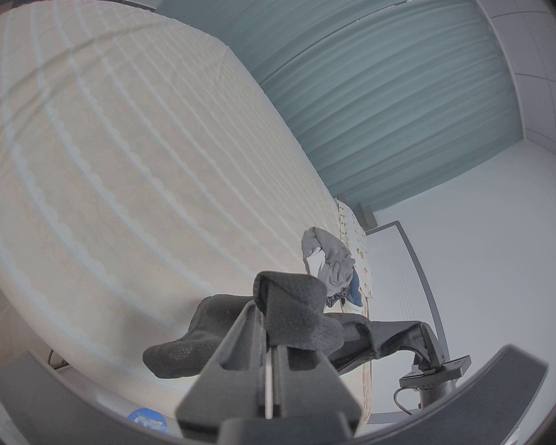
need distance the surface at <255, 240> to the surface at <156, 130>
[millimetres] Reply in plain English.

Best guess: 314 millimeters.

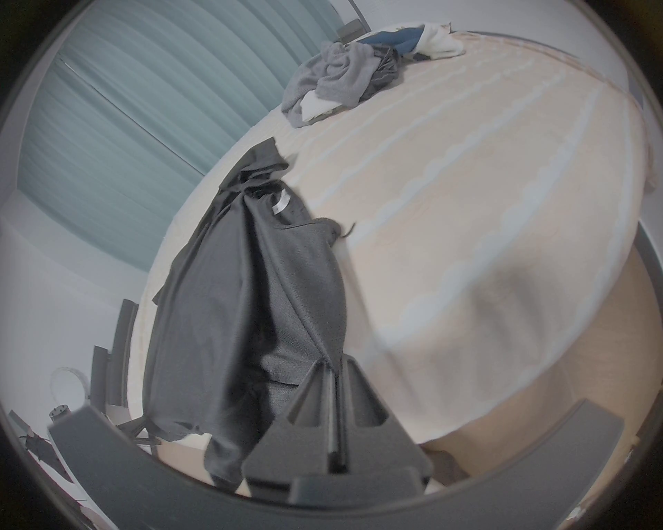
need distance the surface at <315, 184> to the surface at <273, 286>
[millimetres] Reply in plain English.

Best guess: 131 millimeters.

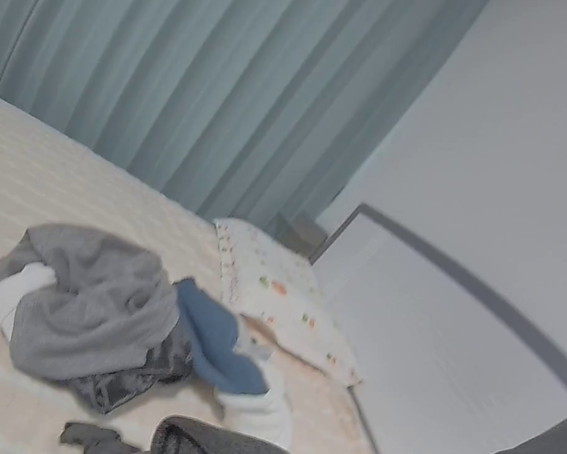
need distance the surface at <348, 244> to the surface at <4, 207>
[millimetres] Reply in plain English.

Best guess: 1143 millimeters.

